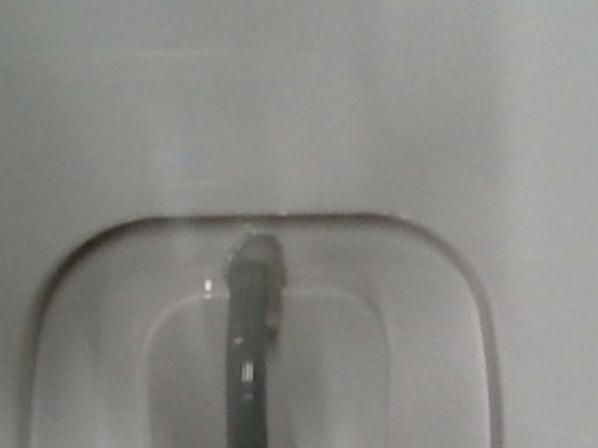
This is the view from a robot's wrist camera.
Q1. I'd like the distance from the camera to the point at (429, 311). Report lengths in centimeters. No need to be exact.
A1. 22

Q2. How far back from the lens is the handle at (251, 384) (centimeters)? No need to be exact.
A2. 18

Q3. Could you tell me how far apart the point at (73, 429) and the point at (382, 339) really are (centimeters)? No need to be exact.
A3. 8

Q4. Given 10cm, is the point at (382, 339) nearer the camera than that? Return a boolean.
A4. False

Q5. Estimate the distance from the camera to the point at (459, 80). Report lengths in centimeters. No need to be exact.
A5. 21

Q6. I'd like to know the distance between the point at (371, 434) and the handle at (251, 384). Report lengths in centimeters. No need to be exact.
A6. 5

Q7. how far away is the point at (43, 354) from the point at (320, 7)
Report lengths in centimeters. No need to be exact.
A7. 11

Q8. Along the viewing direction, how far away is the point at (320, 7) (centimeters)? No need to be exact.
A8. 20

